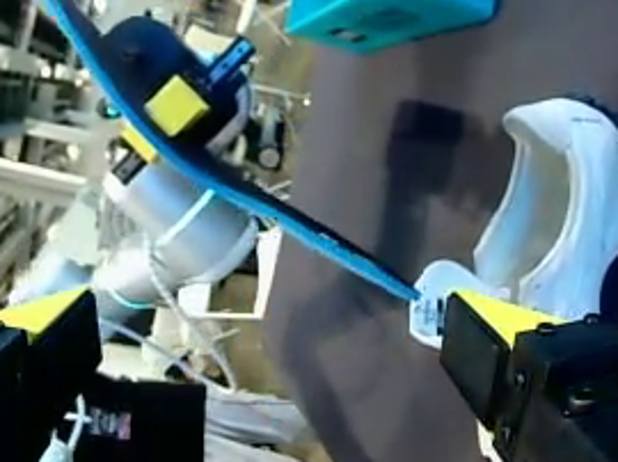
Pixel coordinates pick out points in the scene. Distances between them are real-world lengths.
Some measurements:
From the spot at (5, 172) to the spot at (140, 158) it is 676.0 cm.
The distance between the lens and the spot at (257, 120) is 360.7 cm.
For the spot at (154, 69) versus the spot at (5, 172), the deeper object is the spot at (5, 172).
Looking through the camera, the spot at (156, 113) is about 24.4 cm away.
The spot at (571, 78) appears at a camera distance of 37.6 cm.
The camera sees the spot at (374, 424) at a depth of 61.6 cm.
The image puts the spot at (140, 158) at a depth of 32.5 cm.
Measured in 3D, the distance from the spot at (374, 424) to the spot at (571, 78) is 48.2 cm.
